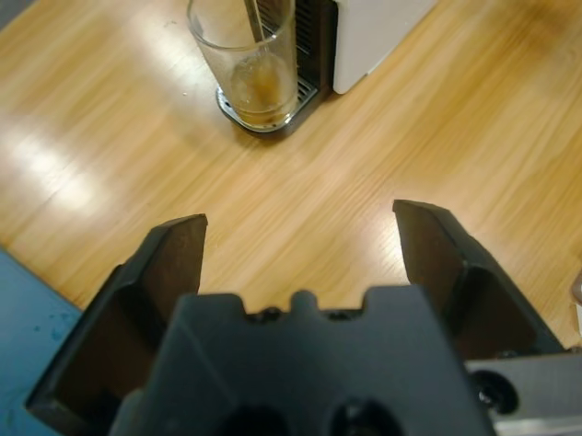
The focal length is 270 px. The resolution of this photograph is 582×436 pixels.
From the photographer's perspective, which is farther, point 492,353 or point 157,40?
point 157,40

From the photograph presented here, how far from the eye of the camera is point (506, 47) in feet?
0.945

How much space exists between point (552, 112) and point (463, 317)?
30.6 cm

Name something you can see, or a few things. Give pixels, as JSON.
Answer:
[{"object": "glass", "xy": [250, 57]}]

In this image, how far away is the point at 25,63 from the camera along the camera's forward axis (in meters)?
0.328

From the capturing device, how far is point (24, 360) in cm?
23.2

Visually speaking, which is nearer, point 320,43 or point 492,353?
point 492,353

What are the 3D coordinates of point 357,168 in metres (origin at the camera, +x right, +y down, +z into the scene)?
(0.063, -0.047, 0.262)

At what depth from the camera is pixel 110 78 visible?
0.312 m

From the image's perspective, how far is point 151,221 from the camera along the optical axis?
0.262 metres

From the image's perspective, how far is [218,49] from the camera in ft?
0.583

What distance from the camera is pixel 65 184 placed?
279 mm

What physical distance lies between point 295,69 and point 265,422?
0.236 metres

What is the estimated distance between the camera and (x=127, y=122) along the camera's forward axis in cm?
29.4

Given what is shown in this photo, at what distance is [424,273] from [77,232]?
0.303 meters

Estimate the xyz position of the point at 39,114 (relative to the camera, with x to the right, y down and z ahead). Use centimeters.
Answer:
(-27.6, -11.3, 30.6)

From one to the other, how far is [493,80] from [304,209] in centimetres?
23.4

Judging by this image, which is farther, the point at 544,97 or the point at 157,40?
the point at 157,40
